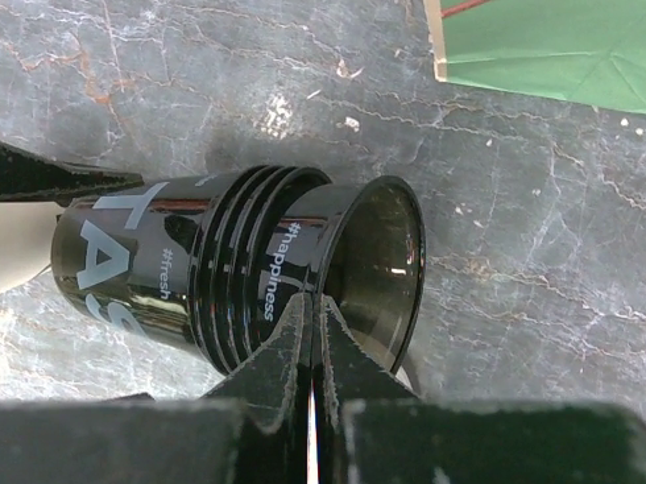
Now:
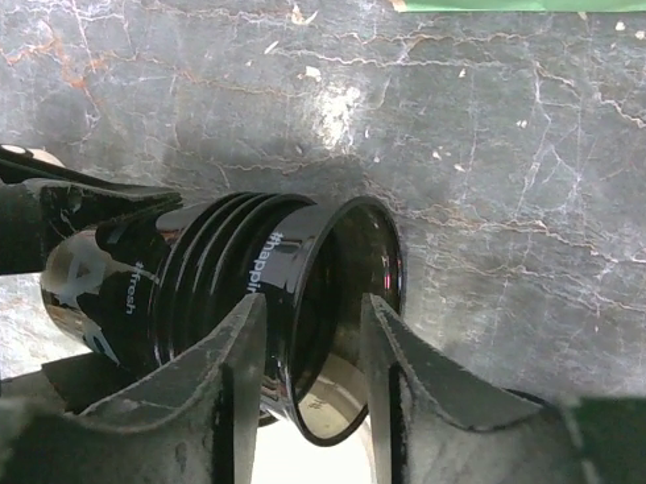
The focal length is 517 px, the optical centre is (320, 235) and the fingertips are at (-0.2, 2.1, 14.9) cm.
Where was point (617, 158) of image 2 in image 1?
[612, 230]
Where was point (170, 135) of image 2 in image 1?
[199, 162]
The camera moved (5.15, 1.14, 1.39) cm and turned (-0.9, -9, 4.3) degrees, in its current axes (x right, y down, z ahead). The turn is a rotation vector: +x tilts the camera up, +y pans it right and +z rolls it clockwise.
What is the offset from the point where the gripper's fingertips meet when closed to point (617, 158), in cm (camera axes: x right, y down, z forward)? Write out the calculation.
Same point in image 1: (612, 230)
Lens distortion: small
With the camera's turn undone = (612, 230) rotated by (0.9, 9, -4.3) degrees = (729, 193)
Shift in x = 729 - 617 = 112 px
Pixels from centre = 729 - 320 = 409 px
Depth = (focal length * move right - pixels from centre * move ahead) / shift = (517 * 5.15 - 409 * 1.39) / 112 = (2662.55 - 568.51) / 112 = 2094.04 / 112 = 18.7 cm
Right of the camera: about 10.9 cm
Down from the camera: about -2.8 cm
From the fingertips = (right, down, depth) - fingertips = (10.9, -2.8, 18.7) - (-0.2, 2.1, 14.9) = (11.1, -4.9, 3.8) cm
Between the fingers? no
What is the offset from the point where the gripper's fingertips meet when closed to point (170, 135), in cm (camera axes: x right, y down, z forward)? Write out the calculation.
Same point in image 1: (199, 162)
Lens distortion: small
With the camera's turn undone = (199, 162) rotated by (0.9, 9, -4.3) degrees = (277, 162)
Shift in x = 277 - 170 = 107 px
Pixels from centre = 277 - 320 = -43 px
Depth = (focal length * move right - pixels from centre * move ahead) / shift = (517 * 5.15 - (-43) * 1.39) / 107 = (2662.55 - (-59.77)) / 107 = 2722.32 / 107 = 25.4 cm
Right of the camera = (x - centre x) * depth / focal length = (170 - 320) * 25.4 / 517 = -7.4 cm
Down from the camera = (y - centre y) * depth / focal length = (135 - 235) * 25.4 / 517 = -4.9 cm
From the fingertips = (right, down, depth) - fingertips = (-7.4, -4.9, 25.4) - (-0.2, 2.1, 14.9) = (-7.2, -7.0, 10.5) cm
Between the fingers? no
